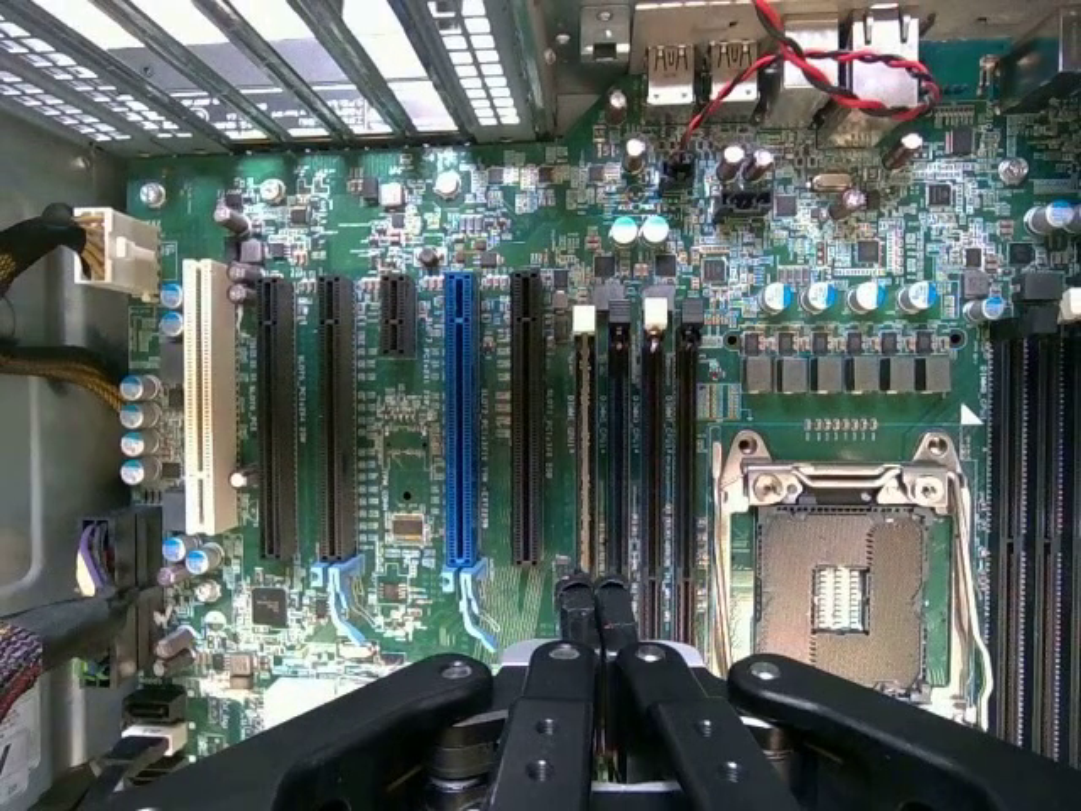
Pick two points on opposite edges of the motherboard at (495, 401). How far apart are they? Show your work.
Real size ≈ 27.1 cm
Edge pixels: (128, 416), (994, 382)
Size in pixels = √((994 - 128)² + (416 - 382)²) = 867 px
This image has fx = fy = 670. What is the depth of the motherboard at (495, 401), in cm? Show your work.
Depth = focal length · real size / size in pixels = 670 · 27.1 / 867 = 20.9 cm
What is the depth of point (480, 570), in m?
0.208
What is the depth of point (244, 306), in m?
0.217
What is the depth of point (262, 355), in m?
0.208
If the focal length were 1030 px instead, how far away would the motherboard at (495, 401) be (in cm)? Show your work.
Depth = focal length · real size / size in pixels = 1030 · 27.1 / 867 = 32.2 cm
